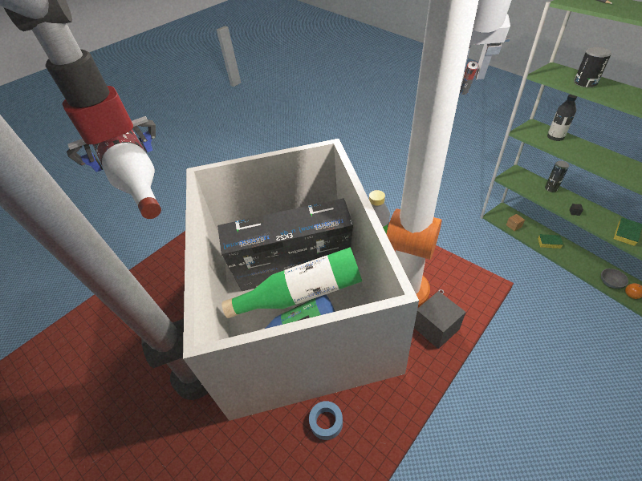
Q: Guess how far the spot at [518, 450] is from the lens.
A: 123.9 cm.
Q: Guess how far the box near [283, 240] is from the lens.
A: 65.7 cm.
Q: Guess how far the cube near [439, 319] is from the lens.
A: 65.2 cm.
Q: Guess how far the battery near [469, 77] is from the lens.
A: 76.4 cm.
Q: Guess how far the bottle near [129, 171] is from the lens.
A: 62.7 cm.
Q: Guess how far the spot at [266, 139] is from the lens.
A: 262.4 cm.
